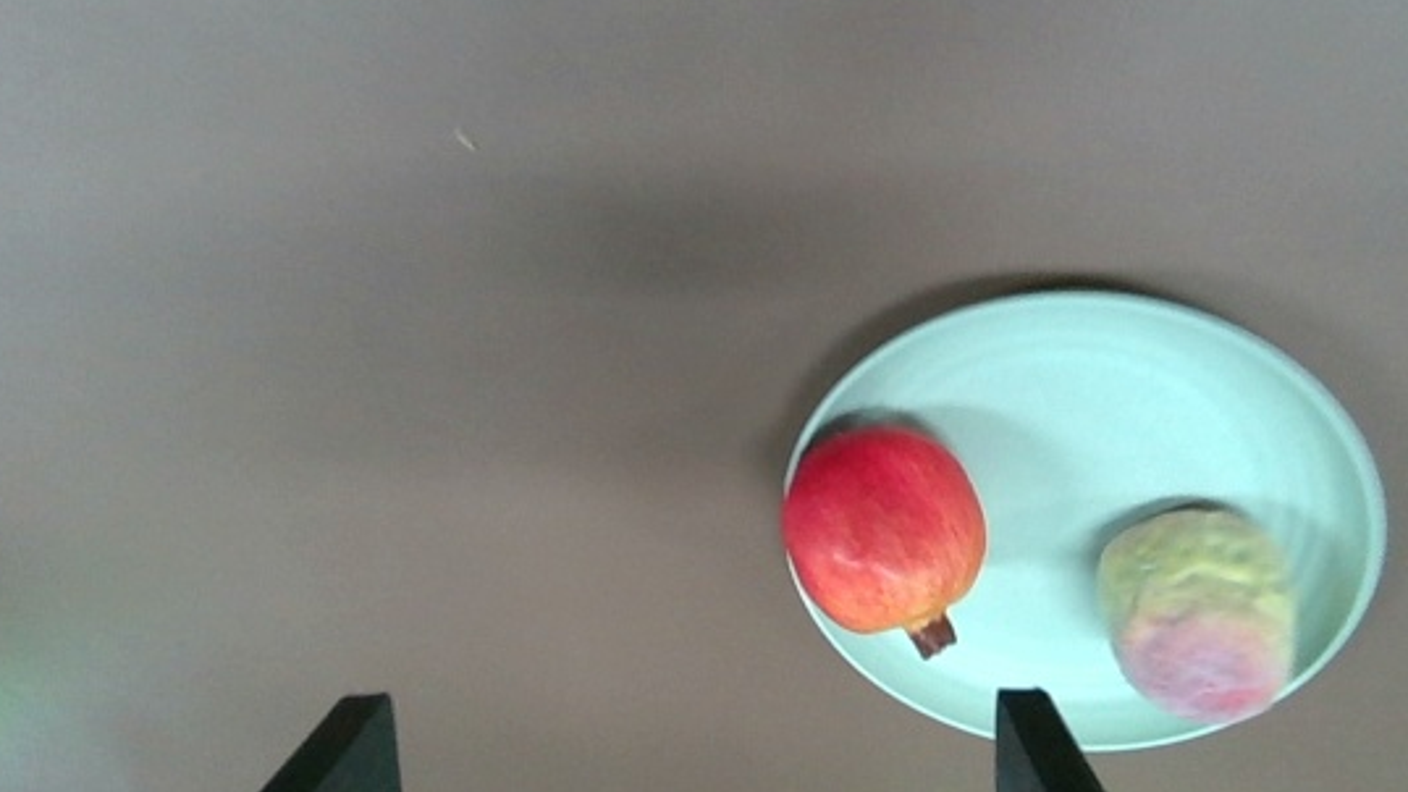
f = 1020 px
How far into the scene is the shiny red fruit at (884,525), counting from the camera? 36.6 cm.
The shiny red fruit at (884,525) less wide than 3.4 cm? No.
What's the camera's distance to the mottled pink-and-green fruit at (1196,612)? 35.4 cm.
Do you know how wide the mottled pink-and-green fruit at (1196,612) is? 6.4 cm.
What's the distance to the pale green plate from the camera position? 37.8 cm.
